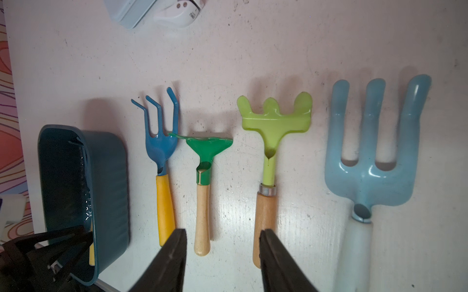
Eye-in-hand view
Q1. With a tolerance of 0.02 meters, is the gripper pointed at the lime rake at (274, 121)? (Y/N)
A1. N

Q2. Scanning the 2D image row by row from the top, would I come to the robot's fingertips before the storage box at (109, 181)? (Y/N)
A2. N

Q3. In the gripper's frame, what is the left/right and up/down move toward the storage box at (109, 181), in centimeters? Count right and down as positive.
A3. -18.5, 7.4

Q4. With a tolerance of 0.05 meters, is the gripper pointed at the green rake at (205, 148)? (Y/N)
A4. Y

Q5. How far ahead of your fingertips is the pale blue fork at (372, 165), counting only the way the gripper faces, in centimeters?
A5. 6.6

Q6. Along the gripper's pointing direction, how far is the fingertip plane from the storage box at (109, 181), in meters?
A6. 0.143

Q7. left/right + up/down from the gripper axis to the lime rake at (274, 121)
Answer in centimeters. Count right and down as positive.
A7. 5.1, -3.1

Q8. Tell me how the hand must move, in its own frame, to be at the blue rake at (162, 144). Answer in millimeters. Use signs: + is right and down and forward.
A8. -98, 21, 159

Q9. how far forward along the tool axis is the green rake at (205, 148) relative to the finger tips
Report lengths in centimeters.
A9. 13.2

